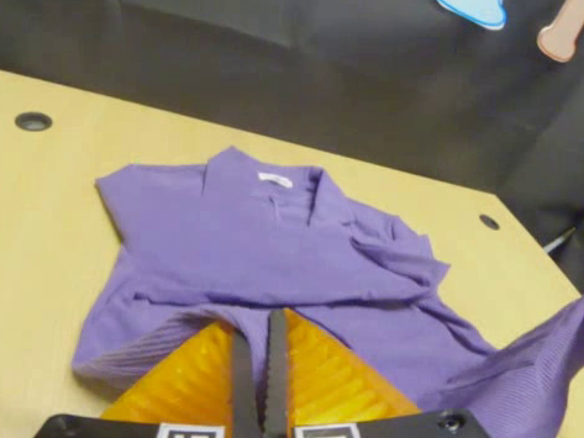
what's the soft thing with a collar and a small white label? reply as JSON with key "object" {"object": "shirt"}
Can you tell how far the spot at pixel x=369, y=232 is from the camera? The camera is 569 mm from the spot at pixel x=369, y=232.
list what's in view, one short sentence A purple shirt on a light wood table, orange and black gripper fingers, a dark backdrop, and parts of a blue and a tan shape at the top.
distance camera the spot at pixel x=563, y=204 Close to 912 mm.
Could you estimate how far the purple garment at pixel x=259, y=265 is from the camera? I'd say 420 mm.
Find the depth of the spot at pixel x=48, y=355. About 271 mm.
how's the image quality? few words Well lit but a bit soft
